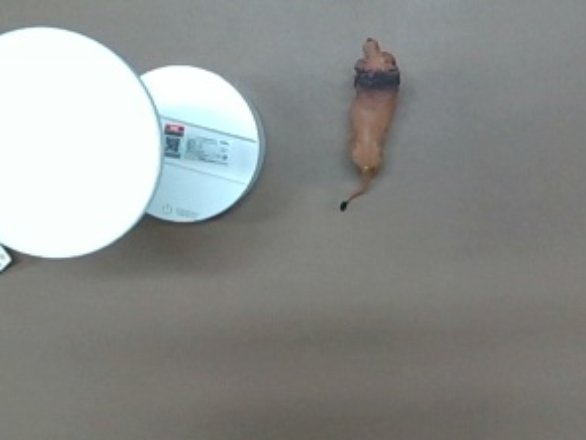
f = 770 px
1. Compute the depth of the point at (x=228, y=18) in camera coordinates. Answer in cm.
I'd estimate 60.9 cm.
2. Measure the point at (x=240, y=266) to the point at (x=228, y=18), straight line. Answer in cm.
Straight line: 19.5 cm.
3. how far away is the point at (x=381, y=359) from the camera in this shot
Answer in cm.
That's 63.0 cm.
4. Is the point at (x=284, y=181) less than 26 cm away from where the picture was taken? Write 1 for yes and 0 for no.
0
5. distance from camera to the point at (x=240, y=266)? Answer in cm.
63.1 cm.
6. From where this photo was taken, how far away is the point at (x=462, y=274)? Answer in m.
The camera is 0.616 m from the point at (x=462, y=274).
